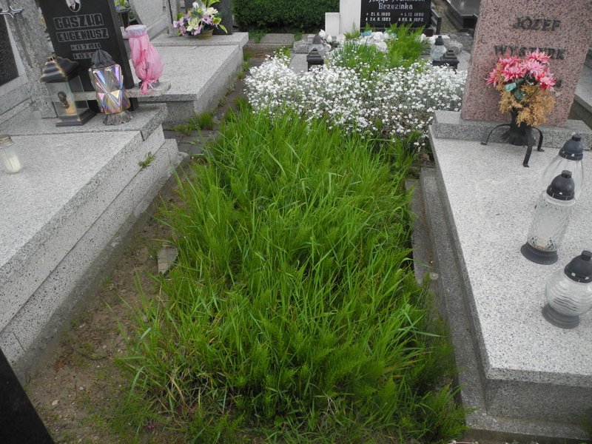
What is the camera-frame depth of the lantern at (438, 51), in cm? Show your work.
Edges: (443, 38), (432, 64)
Real size across the view ~ 22.8 cm
Size in pixels = sqrt((443 - 432)**2 + (64 - 38)**2) = 28 px
Focal length ~ 480 px
Depth = focal length * real size / size in pixels = 480 * 22.8 / 28 = 390.9 cm
